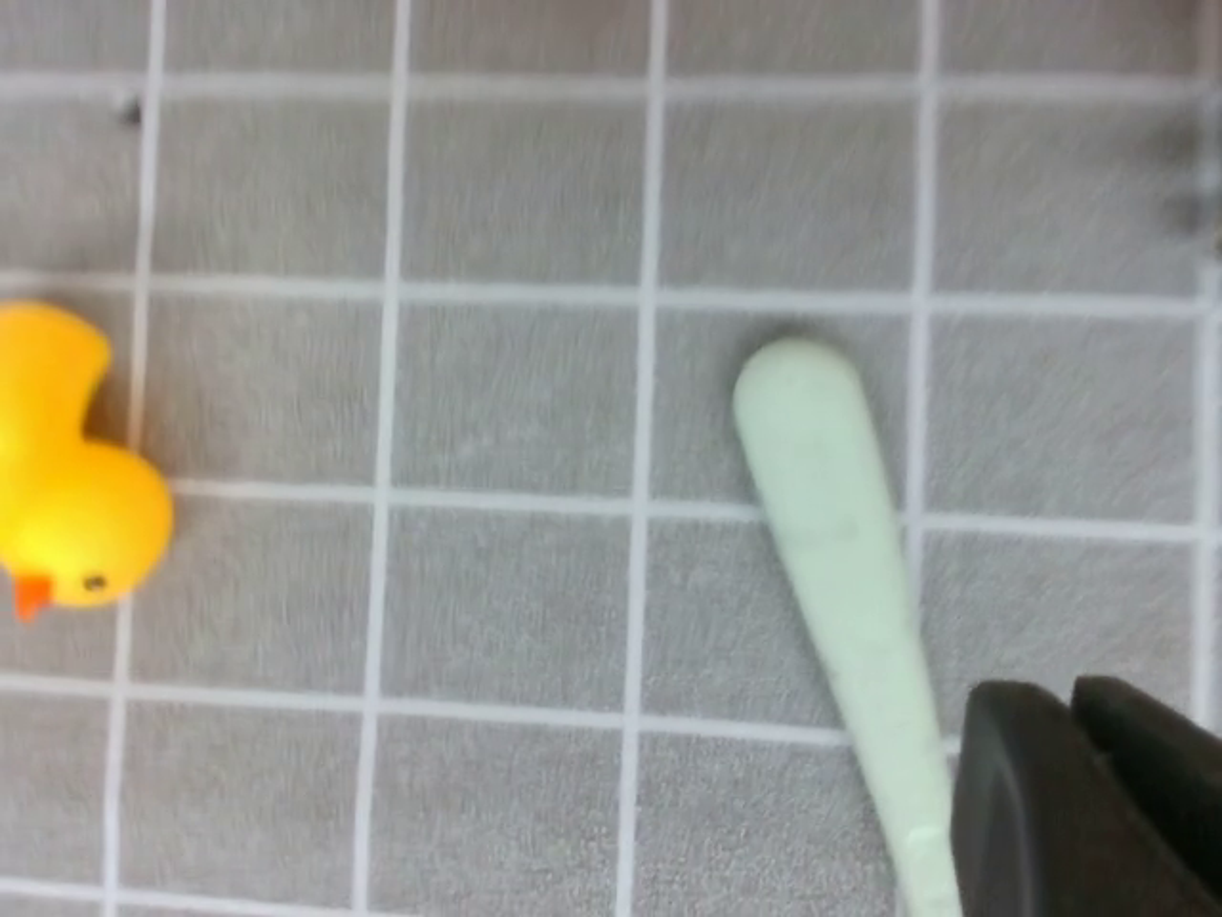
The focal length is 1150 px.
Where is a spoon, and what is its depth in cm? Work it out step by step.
Location: (841, 572)
Edge pixels: (814, 644), (919, 613)
Span in the image = √((919 - 814)² + (644 - 613)²) = 109 px
True span ≈ 2.0 cm
Depth = focal length × true span / span in the image = 1150 × 2.0 / 109 = 21.1 cm
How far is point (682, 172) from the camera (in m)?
0.23
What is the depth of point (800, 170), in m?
0.23
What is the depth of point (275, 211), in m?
0.24
